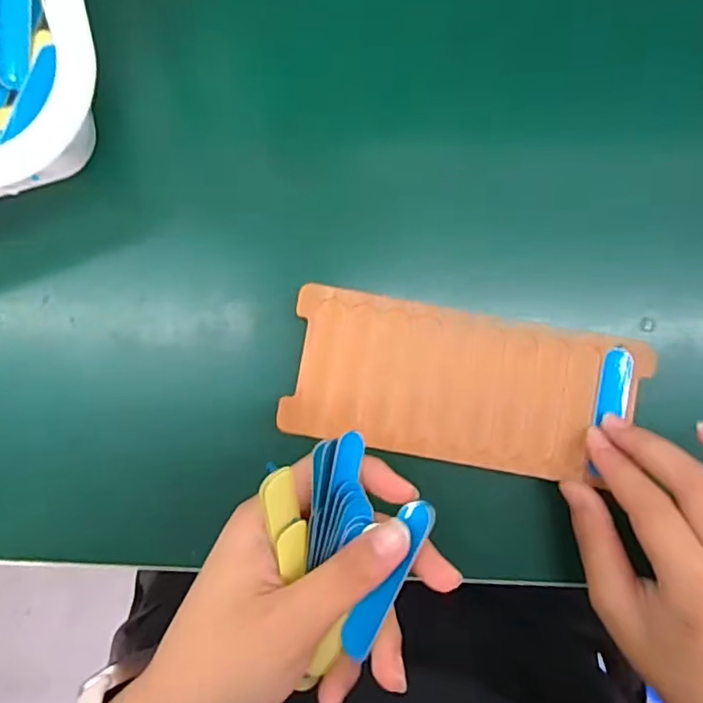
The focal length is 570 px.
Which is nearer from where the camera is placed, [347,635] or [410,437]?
[347,635]

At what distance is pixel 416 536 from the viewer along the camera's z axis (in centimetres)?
22.0

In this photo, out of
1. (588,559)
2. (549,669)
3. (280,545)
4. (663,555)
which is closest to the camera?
(280,545)

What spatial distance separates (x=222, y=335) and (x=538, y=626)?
0.905ft

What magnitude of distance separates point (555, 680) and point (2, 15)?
18.68 inches

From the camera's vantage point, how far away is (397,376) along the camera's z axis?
0.286 meters

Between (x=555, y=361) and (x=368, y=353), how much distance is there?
92 mm

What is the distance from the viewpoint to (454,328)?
0.934 ft

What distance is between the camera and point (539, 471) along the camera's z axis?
0.939 feet

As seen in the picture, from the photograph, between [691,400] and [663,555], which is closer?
[663,555]

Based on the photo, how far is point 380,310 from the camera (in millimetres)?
286

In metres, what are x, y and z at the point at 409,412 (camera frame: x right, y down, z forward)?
(0.028, 0.030, 0.286)

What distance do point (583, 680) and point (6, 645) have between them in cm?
101.0

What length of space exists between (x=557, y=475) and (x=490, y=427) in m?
0.039

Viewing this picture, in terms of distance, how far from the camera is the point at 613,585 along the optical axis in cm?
26.5

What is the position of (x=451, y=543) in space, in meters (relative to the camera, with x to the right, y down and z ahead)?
(0.058, 0.112, 0.338)

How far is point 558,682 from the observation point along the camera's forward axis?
365mm

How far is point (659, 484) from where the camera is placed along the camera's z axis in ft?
0.841

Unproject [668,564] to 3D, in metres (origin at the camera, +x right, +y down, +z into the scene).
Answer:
(0.129, 0.087, 0.241)

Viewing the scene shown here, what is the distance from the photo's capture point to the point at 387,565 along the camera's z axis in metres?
0.216

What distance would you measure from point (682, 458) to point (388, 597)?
0.144 meters

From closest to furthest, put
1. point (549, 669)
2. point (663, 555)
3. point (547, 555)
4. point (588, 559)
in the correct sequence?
1. point (663, 555)
2. point (588, 559)
3. point (547, 555)
4. point (549, 669)

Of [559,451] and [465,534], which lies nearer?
[559,451]
